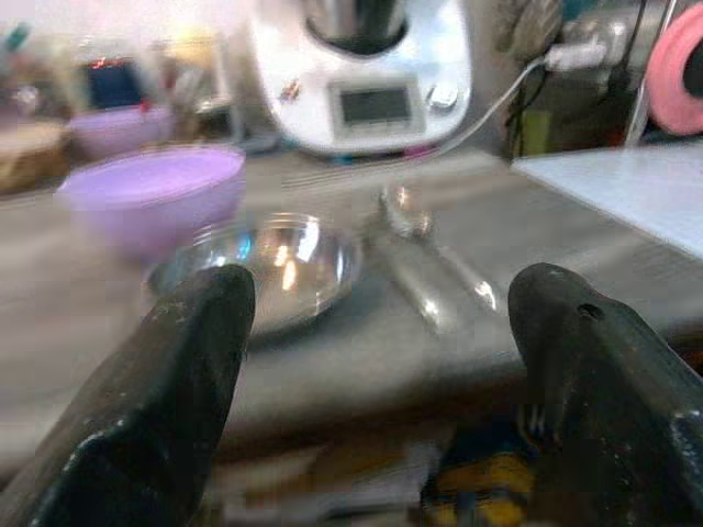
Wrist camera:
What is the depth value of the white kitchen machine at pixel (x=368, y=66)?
60.5 cm.
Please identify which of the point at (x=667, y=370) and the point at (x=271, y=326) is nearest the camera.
The point at (x=667, y=370).
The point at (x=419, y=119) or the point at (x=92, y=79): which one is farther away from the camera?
The point at (x=92, y=79).
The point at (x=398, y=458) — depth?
72.8 cm.
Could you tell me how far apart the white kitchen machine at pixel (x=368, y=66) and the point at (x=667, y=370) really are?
61.4 cm.
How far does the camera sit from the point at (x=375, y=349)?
25.8 cm.
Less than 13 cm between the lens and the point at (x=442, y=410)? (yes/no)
No.
